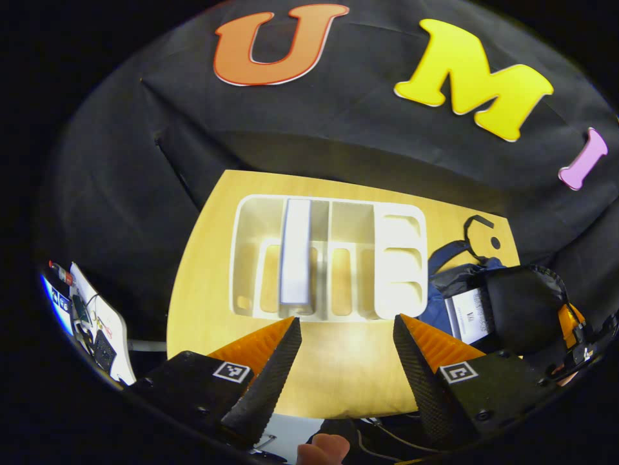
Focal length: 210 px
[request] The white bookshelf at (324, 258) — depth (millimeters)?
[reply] 458mm
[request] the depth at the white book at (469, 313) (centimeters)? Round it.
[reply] 34cm
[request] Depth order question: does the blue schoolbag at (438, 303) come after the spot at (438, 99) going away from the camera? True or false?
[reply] true
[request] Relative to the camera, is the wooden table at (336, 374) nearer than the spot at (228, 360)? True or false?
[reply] false
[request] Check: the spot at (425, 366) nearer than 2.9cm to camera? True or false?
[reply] false
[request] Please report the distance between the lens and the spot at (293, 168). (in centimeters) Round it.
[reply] 56cm
